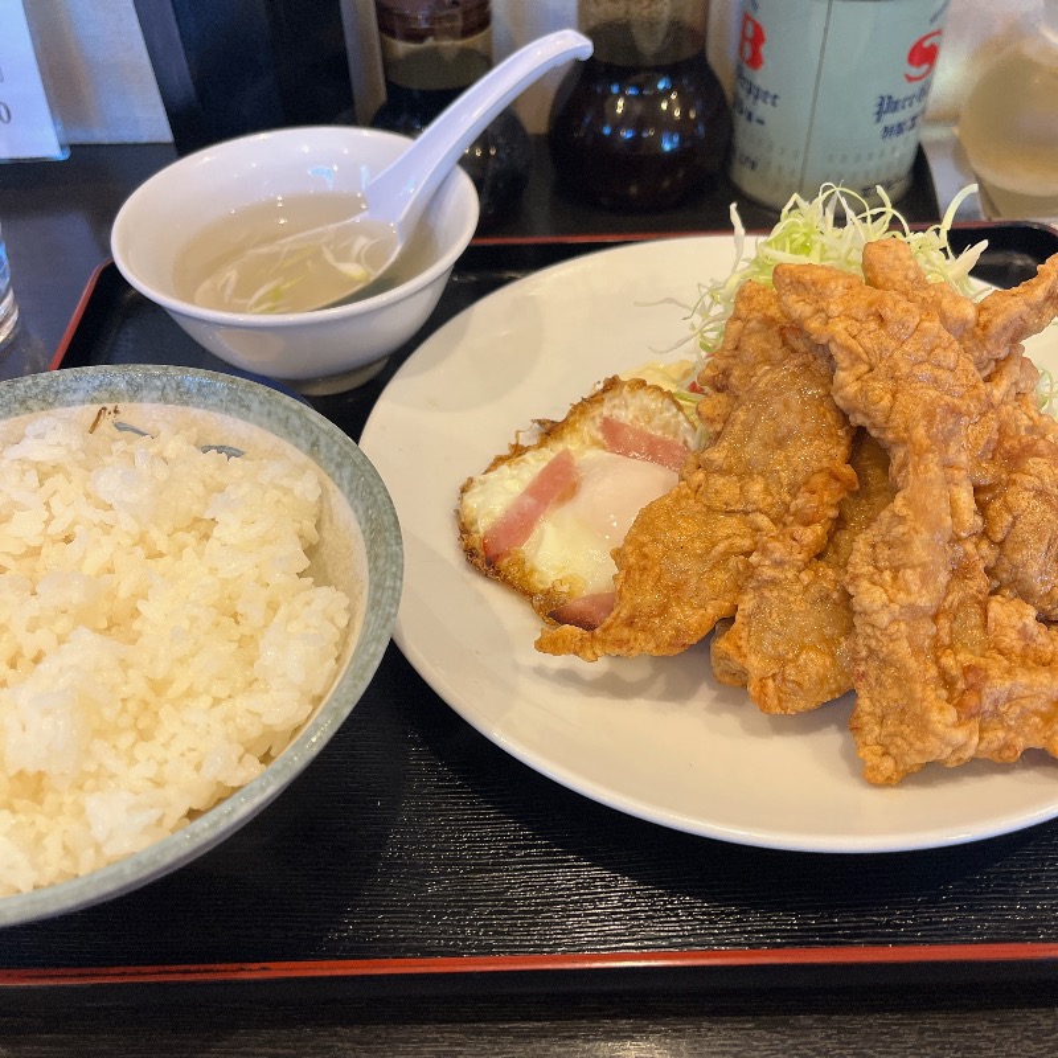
Q1. how much farther is the white plastic spoon at x=381, y=201 compared to pixel x=351, y=766
(Unit: mm) Roughly is fine. Tell me briefly.
A1. It's 85 mm deeper.

Q2. how much farther is the shredded cabbage at x=832, y=247 compared to the fried chicken piece at x=918, y=519
(Unit: mm) Roughly is fine. Tell me briefly.
A2. It's 94 mm deeper.

Q3. what is distance of the pink ham slice at x=530, y=505 to the camera
(Unit: mm) Roughly is fine. Tell me briefly.
A3. Estimated at 409 mm.

Q4. How far does the pink ham slice at x=530, y=505 sit from the clear broth soup at x=295, y=269 (mm)? Roughly is fine. Tell me briefly.
A4. ~116 mm

Q5. Straight-line distance, the shredded cabbage at x=832, y=247 to the fried chicken piece at x=918, y=519 (mm)? Roughly is fine. Tell me briefly.
A5. Roughly 127 mm.

Q6. Looking at this photo, is pixel x=755, y=468 farther from the camera than pixel x=287, y=250?
A6. no

Q7. Tell me how far into the scene the clear broth soup sits, measured from the camera. (Unit: mm) Roughly is fine. Tell me briefly.
A7. Roughly 452 mm from the viewpoint.

Q8. The white plastic spoon at x=381, y=201 to pixel x=823, y=58, how far (mm)? Roughly is fine. Tell me briefly.
A8. The distance is about 157 mm.

